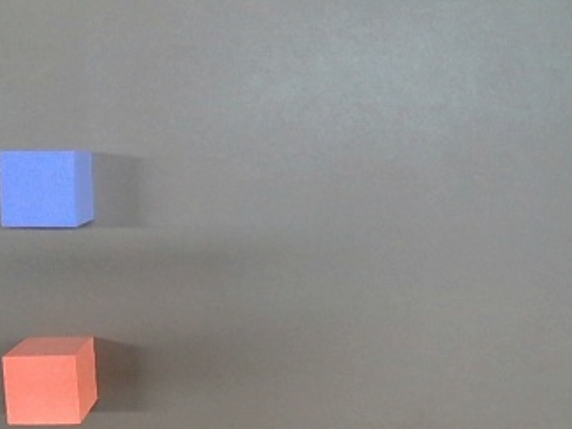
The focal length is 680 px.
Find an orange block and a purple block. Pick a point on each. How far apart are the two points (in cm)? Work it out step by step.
Orange block: at (48, 378), depth ~ 56.2 cm
Purple block: at (44, 187), depth ~ 53.4 cm
Difference across the image ~ 15.6 cm
Depth difference = 56.2 - 53.4 = 2.8 cm
Straight-line distance = sqrt(difference across the image**2 + depth difference**2) = sqrt(15.6**2 + 2.8**2) = 15.8 cm
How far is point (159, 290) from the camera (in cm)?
61.3
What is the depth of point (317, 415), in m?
0.631
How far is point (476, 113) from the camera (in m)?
0.582
